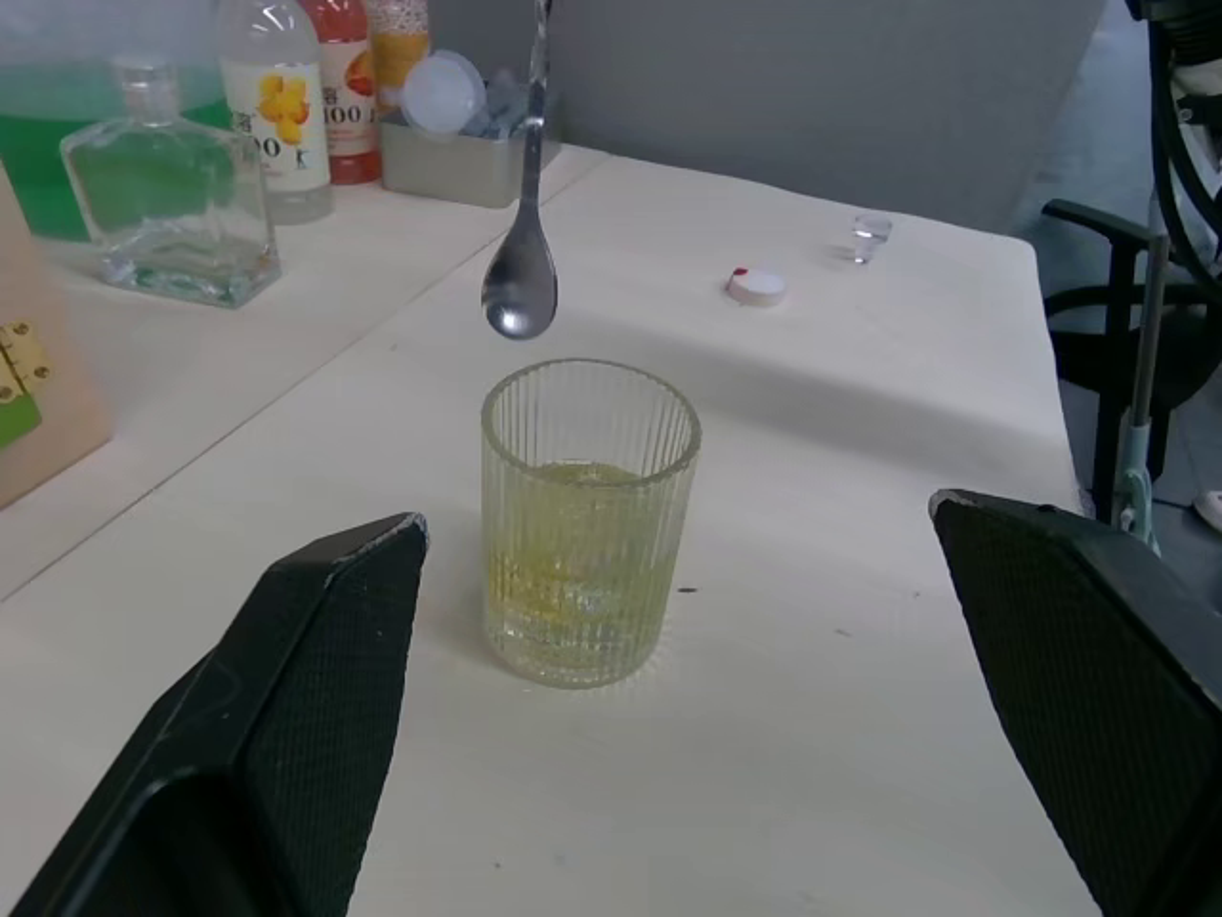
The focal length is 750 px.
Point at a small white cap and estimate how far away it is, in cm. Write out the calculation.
Location: (753, 287)
Opposite edges: (729, 283), (785, 294)
Size in the image = √((785 - 729)² + (294 - 283)²) = 57 px
Physical size ≈ 3.9 cm
Depth = focal length × physical size / size in the image = 750 × 3.9 / 57 = 51.3 cm
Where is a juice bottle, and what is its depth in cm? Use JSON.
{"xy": [340, 71], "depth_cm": 55.7}
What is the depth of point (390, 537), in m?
0.09
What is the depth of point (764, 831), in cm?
23.5
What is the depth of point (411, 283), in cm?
49.2
